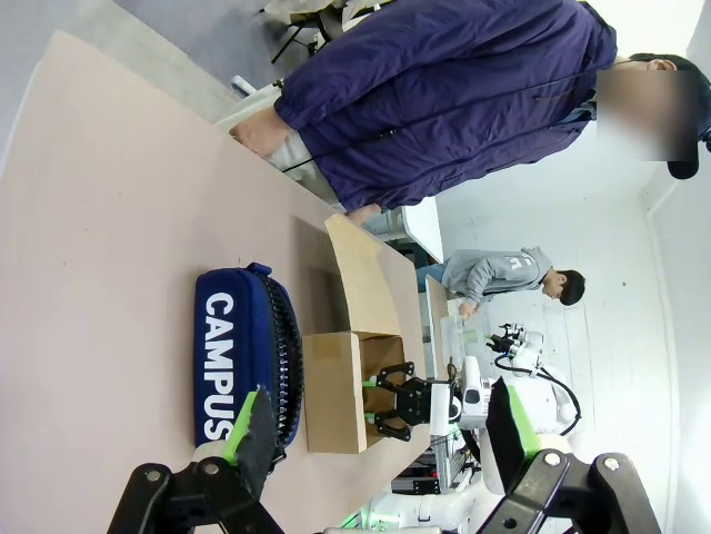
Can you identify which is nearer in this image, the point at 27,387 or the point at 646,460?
the point at 27,387

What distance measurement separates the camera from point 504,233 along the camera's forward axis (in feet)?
11.577

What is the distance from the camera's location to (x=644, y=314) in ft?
9.587

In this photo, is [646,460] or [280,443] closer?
[280,443]

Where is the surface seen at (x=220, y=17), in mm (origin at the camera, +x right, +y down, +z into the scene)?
(-737, -1386, 1789)

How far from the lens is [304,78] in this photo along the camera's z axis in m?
0.587

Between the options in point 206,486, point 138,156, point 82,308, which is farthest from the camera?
point 138,156

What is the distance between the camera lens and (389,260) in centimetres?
107.6

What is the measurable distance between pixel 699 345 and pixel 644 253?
0.993 meters

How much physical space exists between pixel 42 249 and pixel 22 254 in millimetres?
20

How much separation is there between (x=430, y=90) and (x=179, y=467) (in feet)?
2.112

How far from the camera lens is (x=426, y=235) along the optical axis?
156.2 centimetres

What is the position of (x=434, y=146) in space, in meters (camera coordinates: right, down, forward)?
(0.140, -0.225, 0.682)

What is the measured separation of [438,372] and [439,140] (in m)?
1.746

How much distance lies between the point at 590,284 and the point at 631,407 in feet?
3.927

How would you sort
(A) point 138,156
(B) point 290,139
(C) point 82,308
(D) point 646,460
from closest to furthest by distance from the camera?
(C) point 82,308
(A) point 138,156
(B) point 290,139
(D) point 646,460

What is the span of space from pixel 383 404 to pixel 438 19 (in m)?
0.683

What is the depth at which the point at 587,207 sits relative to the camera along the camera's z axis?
3254 millimetres

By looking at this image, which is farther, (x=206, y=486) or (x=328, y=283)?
(x=328, y=283)

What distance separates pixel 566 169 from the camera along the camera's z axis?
2924 mm

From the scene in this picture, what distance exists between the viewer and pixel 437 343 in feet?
7.280

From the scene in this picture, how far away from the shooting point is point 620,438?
283.0 centimetres

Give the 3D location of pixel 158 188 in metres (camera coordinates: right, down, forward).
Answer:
(-0.215, -0.092, 0.394)
